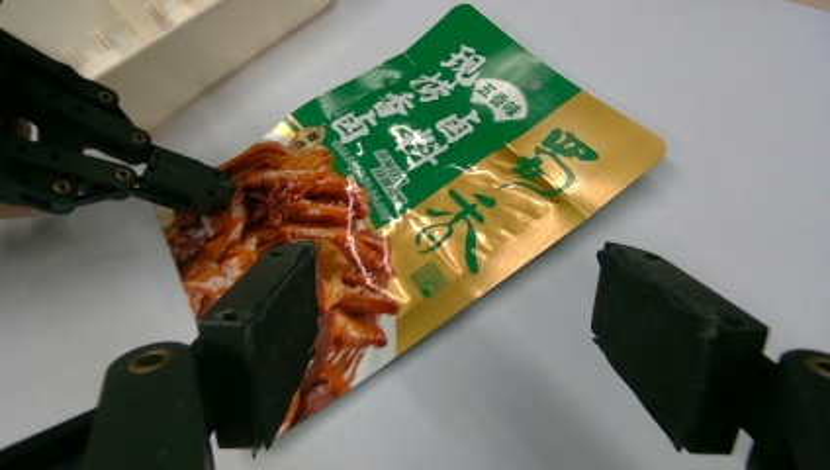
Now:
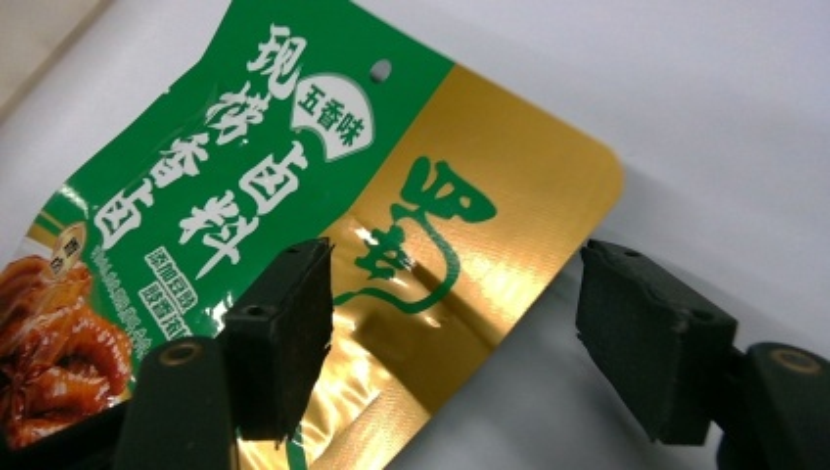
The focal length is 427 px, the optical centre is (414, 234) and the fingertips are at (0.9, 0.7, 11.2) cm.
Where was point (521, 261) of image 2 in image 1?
[609, 179]
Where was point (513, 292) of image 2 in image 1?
[601, 195]
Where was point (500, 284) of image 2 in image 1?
[595, 189]
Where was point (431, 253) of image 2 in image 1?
[557, 171]
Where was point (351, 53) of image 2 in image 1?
[515, 71]
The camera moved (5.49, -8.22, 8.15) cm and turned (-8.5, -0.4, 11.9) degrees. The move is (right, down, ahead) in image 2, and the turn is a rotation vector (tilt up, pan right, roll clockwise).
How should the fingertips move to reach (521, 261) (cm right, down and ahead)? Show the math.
In image 1: (609, 179)
Lens distortion: small
Corrected for the turn = (609, 179) rotated by (8.5, 0.4, -11.9) degrees = (597, 71)
Disparity in y = 71 − 261 = -190 px
Pixels from centre = 71 − 234 = -163 px
Depth = (focal length × move down − pixels from centre × move ahead) ÷ disparity = (427 × (-8.22) − (-163) × 8.15) ÷ (-190) = (-3509.94 − (-1328.45)) ÷ (-190) = -2181.49 ÷ (-190) = 11.5 cm
Right of the camera = (x − centre x) × depth ÷ focal length = (521 − 414) × 11.5 ÷ 427 = 2.9 cm
Down from the camera = (y − centre y) × depth ÷ focal length = (261 − 234) × 11.5 ÷ 427 = 0.7 cm
From the fingertips = (right, down, depth) − fingertips = (2.9, 0.7, 11.5) − (0.9, 0.7, 11.2) = (2.0, 0.0, 0.3) cm
Between the fingers? maybe
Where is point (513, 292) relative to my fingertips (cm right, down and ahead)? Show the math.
In image 1: (601, 195)
Lens distortion: small
Corrected for the turn = (601, 195) rotated by (8.5, 0.4, -11.9) degrees = (591, 90)
Disparity in y = 90 − 292 = -202 px
Pixels from centre = 90 − 234 = -144 px
Depth = (focal length × move down − pixels from centre × move ahead) ÷ disparity = (427 × (-8.22) − (-144) × 8.15) ÷ (-202) = (-3509.94 − (-1173.6)) ÷ (-202) = -2336.34 ÷ (-202) = 11.6 cm
Right of the camera = (x − centre x) × depth ÷ focal length = (513 − 414) × 11.6 ÷ 427 = 2.7 cm
Down from the camera = (y − centre y) × depth ÷ focal length = (292 − 234) × 11.6 ÷ 427 = 1.6 cm
From the fingertips = (right, down, depth) − fingertips = (2.7, 1.6, 11.6) − (0.9, 0.7, 11.2) = (1.8, 0.9, 0.4) cm
Between the fingers? yes
